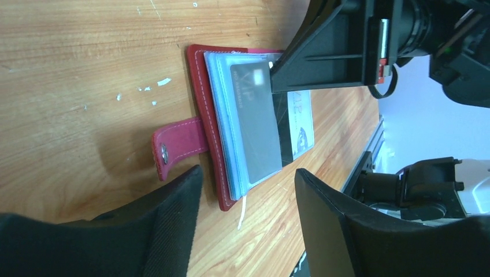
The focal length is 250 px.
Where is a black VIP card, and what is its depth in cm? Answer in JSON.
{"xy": [251, 75], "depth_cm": 17.5}
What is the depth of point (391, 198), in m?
0.397
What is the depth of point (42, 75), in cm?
9.1
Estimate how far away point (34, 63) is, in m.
0.090
